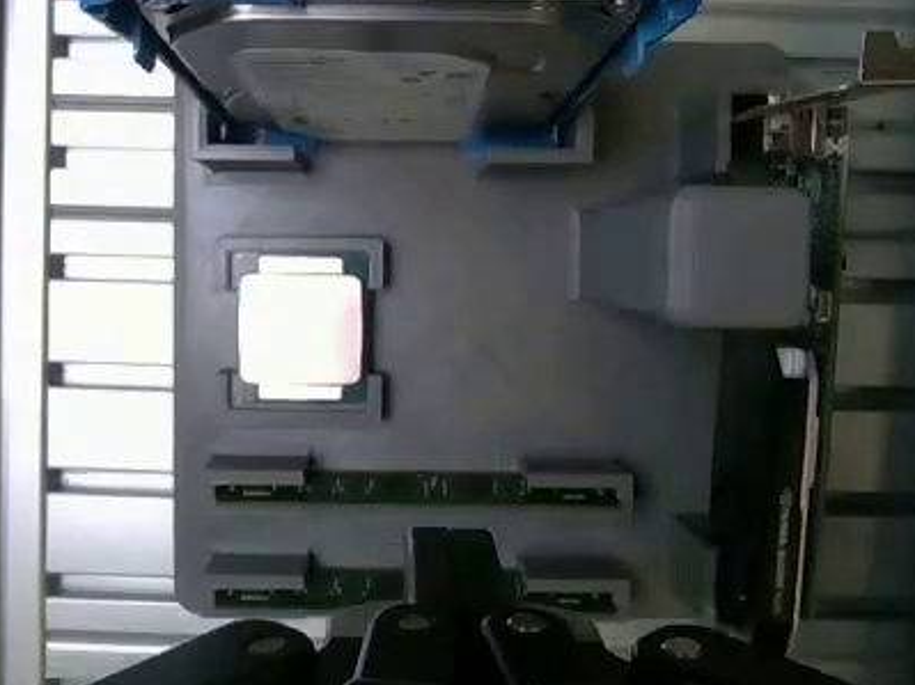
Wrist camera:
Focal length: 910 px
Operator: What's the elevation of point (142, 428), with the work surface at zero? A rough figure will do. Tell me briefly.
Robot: Its height is 0 cm.
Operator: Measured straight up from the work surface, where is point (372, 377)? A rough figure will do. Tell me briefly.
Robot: Its height is 2 cm.
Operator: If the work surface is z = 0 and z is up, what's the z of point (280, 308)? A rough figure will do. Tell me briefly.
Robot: It's 2 cm up.
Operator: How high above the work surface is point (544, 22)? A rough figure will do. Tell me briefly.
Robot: Its height is 15 cm.
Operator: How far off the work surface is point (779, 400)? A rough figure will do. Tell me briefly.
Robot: It's 8 cm up.
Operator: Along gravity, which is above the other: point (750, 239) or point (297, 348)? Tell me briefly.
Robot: It's point (750, 239).
